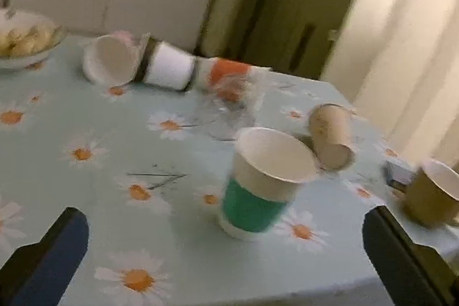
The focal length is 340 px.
Q: Moving sideways at a steady speed, the tan mug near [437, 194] would exit the picture quickest by heading which way, right or left?
A: Right
Q: If the arm must grab whichever item is horizontally nearer the right edge of the image, which does it take, the beige paper cup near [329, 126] or the tan mug?
A: The tan mug
Q: For someone behind the camera facing the same way, is the beige paper cup on their right-hand side?
A: Yes
